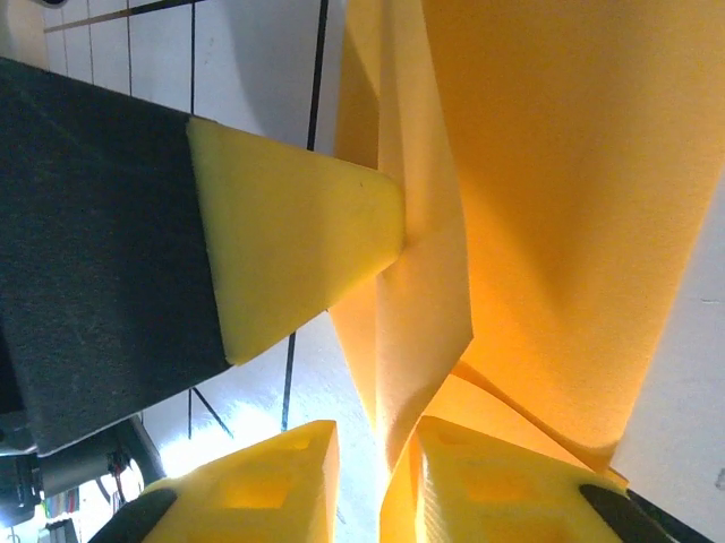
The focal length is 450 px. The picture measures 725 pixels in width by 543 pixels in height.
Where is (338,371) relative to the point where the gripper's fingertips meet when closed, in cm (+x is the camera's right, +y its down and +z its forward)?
(-1.0, -0.3, 5.7)

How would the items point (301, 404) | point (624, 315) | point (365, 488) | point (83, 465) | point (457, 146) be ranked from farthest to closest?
1. point (83, 465)
2. point (301, 404)
3. point (365, 488)
4. point (457, 146)
5. point (624, 315)

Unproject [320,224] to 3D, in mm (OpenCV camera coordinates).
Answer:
(-6, -8, 69)

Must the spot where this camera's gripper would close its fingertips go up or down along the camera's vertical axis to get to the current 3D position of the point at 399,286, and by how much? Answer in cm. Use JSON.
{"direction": "up", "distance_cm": 3.2}

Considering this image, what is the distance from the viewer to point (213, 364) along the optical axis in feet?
0.209

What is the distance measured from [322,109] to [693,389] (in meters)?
0.118

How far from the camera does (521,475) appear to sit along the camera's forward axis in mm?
68

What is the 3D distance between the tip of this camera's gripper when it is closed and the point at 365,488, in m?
0.064

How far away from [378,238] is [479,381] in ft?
0.155

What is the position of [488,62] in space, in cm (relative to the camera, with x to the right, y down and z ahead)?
(2.7, -4.5, 9.3)

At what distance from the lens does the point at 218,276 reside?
0.204ft

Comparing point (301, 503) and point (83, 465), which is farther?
point (83, 465)

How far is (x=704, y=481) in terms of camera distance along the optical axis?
0.245 ft

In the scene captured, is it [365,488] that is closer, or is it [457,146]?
[457,146]

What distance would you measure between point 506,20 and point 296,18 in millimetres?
80

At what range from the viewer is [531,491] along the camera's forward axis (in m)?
0.064

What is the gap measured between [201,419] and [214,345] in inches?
8.57

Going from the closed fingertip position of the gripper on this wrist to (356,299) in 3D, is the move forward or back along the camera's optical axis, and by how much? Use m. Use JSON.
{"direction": "forward", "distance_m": 0.043}

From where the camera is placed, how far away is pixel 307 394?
166 mm

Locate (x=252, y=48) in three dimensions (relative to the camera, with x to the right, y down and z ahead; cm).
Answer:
(-4.1, -8.5, 16.5)

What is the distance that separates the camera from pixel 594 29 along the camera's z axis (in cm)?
7.8

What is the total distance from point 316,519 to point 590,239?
0.067 meters

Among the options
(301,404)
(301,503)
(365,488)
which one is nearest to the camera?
(301,503)

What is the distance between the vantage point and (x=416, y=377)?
10.2cm

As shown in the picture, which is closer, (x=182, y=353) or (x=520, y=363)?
(x=182, y=353)

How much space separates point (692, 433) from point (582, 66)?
0.220 ft

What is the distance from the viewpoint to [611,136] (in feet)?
0.256
